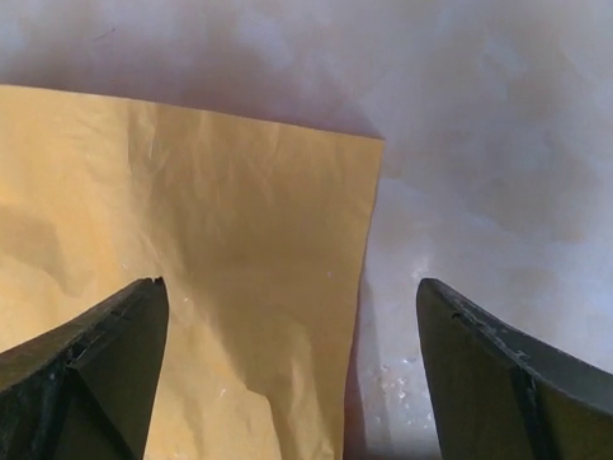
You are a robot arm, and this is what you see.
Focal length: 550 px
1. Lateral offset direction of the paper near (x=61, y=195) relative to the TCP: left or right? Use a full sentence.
Relative to my fingers, the paper near (x=61, y=195) is on my left.
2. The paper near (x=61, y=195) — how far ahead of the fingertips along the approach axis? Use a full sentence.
The remaining forward travel before the fingers are even with the paper near (x=61, y=195) is 4.8 centimetres.
